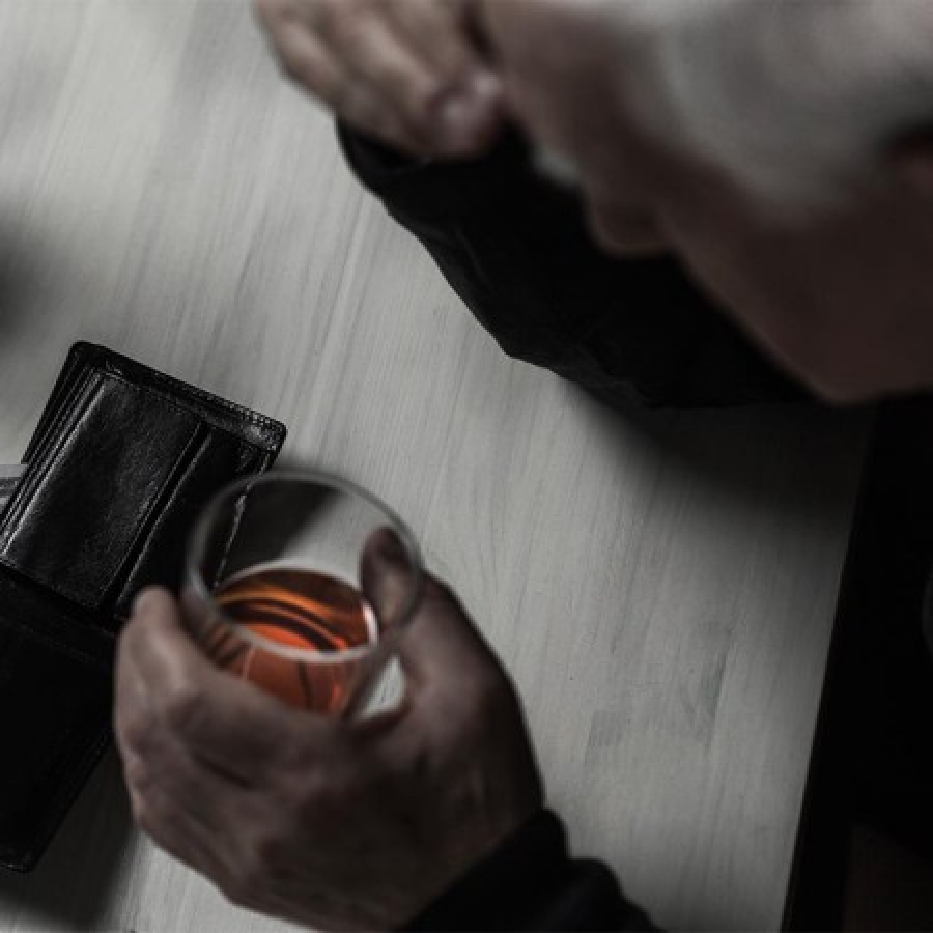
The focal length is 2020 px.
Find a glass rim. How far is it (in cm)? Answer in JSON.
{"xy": [303, 479], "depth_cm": 73.2}
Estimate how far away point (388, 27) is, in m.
0.640
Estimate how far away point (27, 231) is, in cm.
92.2
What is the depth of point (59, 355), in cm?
88.9
